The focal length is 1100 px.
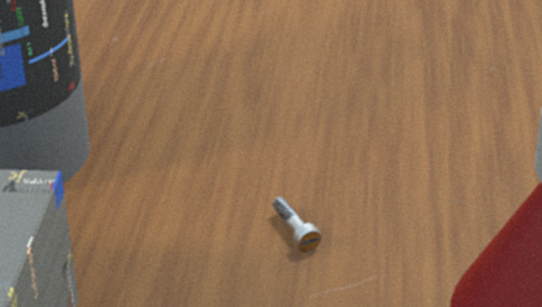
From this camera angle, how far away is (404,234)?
0.465 m

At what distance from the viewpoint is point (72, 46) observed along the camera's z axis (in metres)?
0.482

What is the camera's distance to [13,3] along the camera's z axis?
0.440 m

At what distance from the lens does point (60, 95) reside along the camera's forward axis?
479 millimetres

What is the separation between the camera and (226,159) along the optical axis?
51.5 cm

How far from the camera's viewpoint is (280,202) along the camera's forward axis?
18.55 inches

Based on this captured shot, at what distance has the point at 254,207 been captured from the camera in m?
0.482
